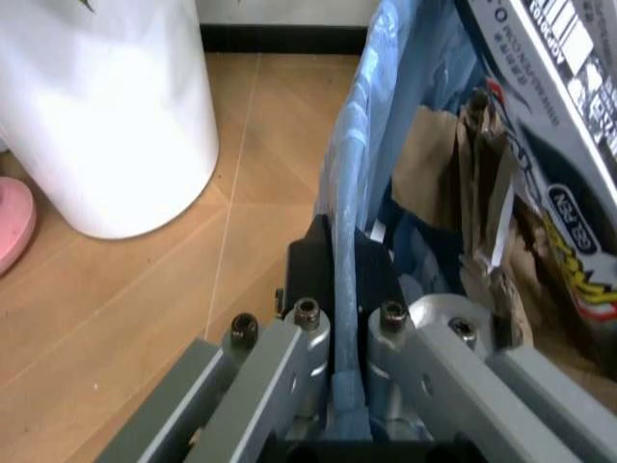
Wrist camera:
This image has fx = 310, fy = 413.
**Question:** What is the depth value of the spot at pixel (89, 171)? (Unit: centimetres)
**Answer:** Roughly 47.5 cm.

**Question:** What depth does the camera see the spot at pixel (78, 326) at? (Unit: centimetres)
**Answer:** Looks like 50.2 cm.

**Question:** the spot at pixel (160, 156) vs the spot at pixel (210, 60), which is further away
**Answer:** The spot at pixel (210, 60) is the farther one.

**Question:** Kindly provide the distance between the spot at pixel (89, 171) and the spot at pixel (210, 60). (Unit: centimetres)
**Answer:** About 50.0 cm apart.

